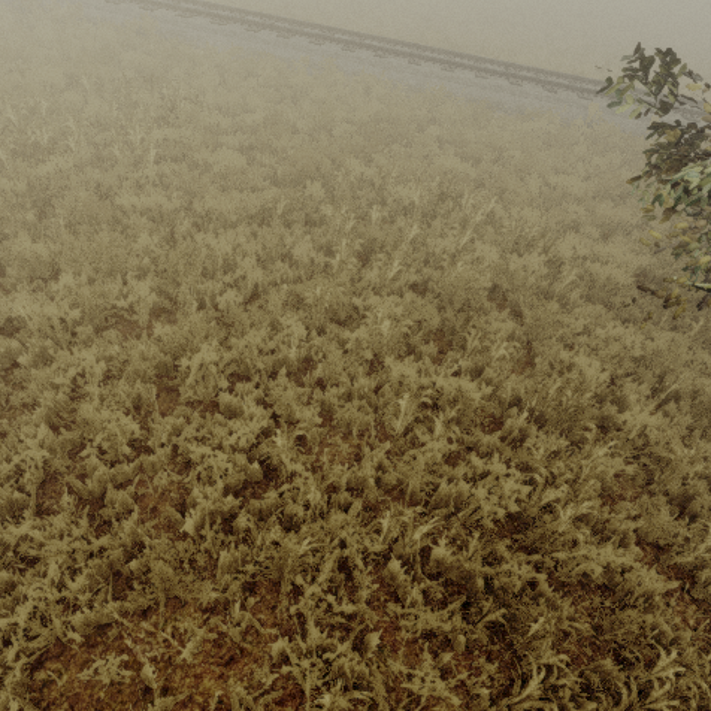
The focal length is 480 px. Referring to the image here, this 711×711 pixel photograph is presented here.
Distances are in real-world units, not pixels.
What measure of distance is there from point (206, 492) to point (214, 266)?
3590 millimetres

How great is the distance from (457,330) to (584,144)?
8.72m

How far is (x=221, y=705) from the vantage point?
3.28 m

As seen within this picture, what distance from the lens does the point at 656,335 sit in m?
7.17

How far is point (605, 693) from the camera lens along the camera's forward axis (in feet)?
12.2

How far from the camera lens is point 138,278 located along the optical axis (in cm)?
642

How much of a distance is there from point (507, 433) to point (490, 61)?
16.0 m

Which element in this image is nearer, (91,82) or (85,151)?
(85,151)

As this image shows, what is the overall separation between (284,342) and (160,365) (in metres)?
1.53

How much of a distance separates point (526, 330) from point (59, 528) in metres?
6.05

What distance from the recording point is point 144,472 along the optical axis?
4467 mm

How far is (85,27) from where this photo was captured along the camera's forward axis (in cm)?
1397

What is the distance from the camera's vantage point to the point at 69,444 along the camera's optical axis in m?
4.45

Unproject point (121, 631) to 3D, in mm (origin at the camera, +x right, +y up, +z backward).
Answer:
(-1802, -2121, -3481)

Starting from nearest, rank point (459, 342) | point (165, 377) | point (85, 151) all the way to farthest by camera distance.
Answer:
point (165, 377) → point (459, 342) → point (85, 151)

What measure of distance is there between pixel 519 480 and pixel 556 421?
1286 mm

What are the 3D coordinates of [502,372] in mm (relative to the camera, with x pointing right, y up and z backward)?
(1818, -227, -6142)

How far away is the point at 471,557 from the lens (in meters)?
4.19

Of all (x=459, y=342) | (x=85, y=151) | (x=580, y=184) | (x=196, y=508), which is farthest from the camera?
(x=580, y=184)

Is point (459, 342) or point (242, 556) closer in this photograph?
point (242, 556)

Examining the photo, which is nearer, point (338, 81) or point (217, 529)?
point (217, 529)

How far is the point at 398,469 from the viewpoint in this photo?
15.9ft

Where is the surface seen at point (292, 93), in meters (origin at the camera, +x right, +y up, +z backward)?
(-1.76, 7.02, -12.99)
